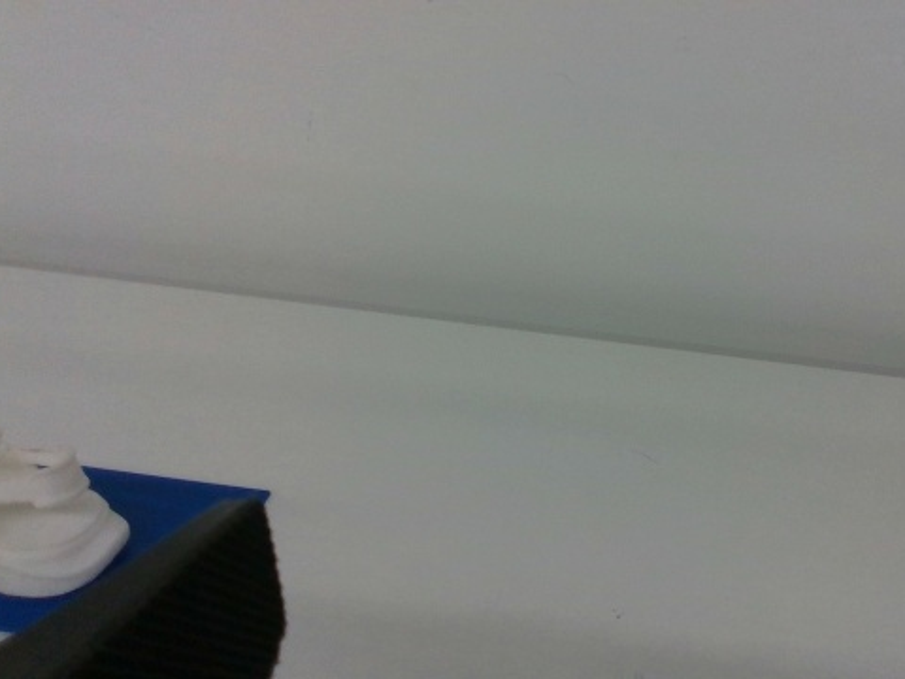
1. What is the fingertip distance to the shoe located at 38,534 (cm)? Leave out the unit.
31.0
